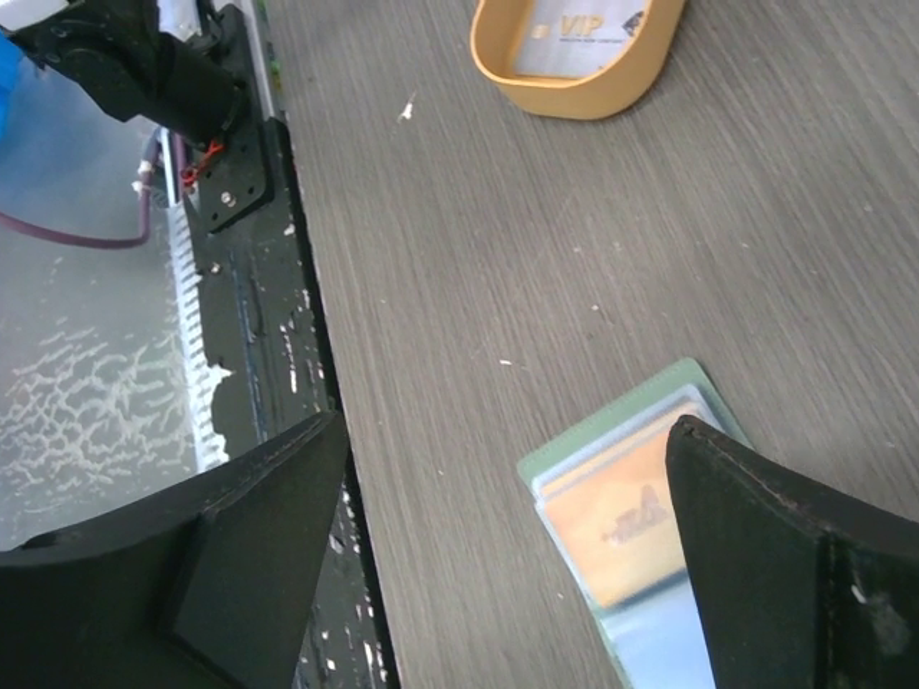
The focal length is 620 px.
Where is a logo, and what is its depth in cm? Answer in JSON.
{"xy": [641, 517], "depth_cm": 27.4}
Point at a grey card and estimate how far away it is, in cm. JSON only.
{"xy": [577, 29], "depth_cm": 35.0}
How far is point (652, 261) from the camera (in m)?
0.312
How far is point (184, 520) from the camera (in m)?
0.082
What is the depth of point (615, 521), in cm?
27.9
